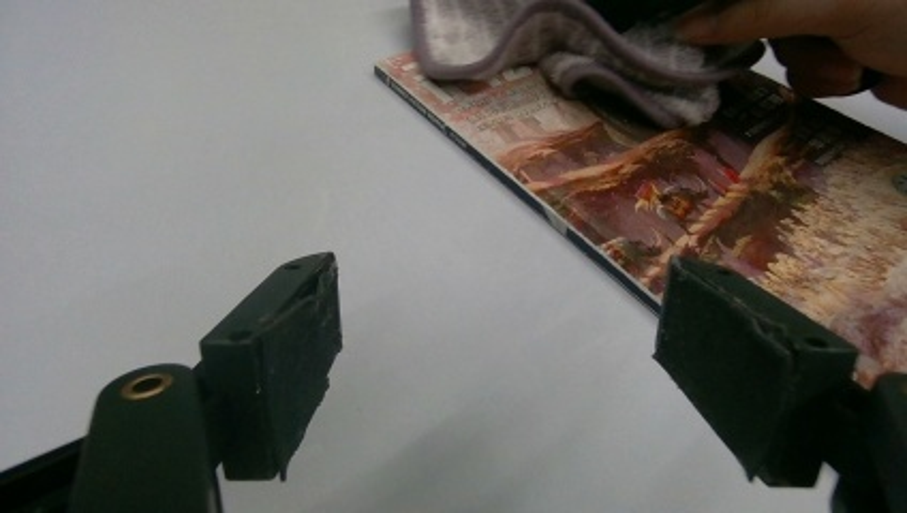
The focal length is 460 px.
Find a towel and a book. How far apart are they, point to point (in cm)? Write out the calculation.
Towel: pixel (480, 37), depth ≈ 25.3 cm
Book: pixel (764, 191), depth ≈ 20.1 cm
Offset in the image plane ≈ 15.2 cm
Depth offset = 25.3 − 20.1 = 5.2 cm
Total distance = √(offset in the image plane² + depth offset²) = √(15.2² + 5.2²) = 16.1 cm
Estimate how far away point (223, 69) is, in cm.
23.7
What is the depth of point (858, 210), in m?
0.198
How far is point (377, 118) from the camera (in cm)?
22.2
